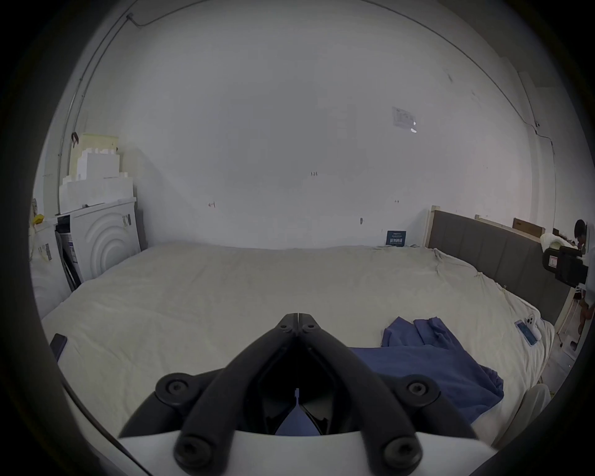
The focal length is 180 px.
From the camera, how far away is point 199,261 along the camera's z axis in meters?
0.79

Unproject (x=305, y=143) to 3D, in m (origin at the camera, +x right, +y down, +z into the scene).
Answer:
(0.047, -0.583, 0.971)

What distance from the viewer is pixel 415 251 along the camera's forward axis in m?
1.01

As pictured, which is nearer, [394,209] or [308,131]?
[308,131]

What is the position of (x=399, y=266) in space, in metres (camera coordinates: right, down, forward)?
(0.528, 0.146, 0.808)

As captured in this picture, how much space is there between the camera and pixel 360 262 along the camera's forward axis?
883 millimetres

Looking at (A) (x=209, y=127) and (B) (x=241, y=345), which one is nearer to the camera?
(B) (x=241, y=345)

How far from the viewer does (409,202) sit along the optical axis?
1.12 m

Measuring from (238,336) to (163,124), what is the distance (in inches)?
55.67

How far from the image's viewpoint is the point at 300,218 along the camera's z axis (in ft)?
3.61

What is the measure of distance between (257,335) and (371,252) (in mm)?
847

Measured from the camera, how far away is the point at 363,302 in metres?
0.55

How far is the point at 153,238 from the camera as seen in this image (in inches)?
41.53

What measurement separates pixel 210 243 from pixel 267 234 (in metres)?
0.41

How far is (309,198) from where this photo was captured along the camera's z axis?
107.0 cm

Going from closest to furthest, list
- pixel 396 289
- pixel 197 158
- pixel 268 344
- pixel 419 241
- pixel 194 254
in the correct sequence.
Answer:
pixel 268 344 < pixel 396 289 < pixel 194 254 < pixel 197 158 < pixel 419 241

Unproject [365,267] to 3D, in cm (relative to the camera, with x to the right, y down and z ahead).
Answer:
(33.2, 14.1, 81.8)

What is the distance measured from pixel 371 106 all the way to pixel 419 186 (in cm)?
68.3

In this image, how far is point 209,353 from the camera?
1.044 feet

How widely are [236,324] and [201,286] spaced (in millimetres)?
254

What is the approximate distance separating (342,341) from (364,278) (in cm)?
37.6

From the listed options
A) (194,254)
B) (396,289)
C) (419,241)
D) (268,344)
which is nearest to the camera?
(268,344)

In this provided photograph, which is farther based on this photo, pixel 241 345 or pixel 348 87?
pixel 348 87
